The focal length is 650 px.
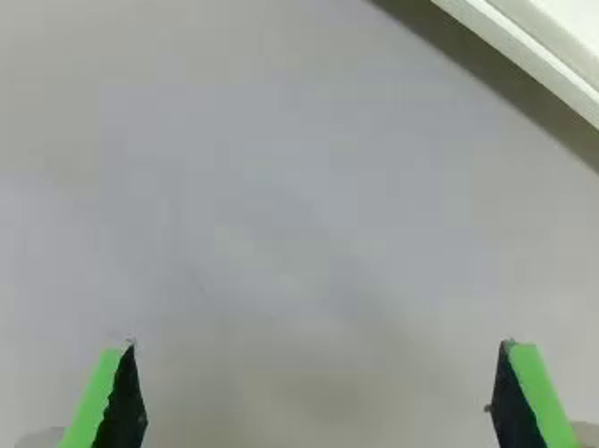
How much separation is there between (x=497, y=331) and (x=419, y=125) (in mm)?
92

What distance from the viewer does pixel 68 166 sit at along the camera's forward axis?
0.25 metres

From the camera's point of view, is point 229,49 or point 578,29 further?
point 229,49

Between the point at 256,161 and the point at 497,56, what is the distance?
117 millimetres

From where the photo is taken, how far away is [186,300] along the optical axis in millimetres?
247

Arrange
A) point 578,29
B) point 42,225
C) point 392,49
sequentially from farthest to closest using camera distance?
1. point 392,49
2. point 42,225
3. point 578,29

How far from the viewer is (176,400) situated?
0.799ft

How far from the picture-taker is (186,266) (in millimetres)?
248

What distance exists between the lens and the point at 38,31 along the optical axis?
0.816 feet

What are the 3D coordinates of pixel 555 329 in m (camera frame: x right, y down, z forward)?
(0.111, 0.047, 0.264)

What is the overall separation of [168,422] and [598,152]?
0.22 metres

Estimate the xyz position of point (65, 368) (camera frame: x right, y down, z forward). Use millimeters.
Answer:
(-91, 57, 239)

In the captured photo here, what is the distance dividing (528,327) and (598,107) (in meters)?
0.10

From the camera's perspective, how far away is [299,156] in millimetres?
257

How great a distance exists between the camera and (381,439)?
25.2 centimetres

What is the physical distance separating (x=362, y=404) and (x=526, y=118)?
14.1 centimetres

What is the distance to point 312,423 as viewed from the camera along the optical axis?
24.9 cm

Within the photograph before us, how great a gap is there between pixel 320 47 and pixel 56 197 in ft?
0.41

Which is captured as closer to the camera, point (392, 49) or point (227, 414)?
point (227, 414)

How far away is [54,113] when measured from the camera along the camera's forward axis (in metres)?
0.25

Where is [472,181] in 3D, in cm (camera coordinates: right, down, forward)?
(7.3, -1.8, 26.5)

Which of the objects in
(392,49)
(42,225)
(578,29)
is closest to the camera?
(578,29)
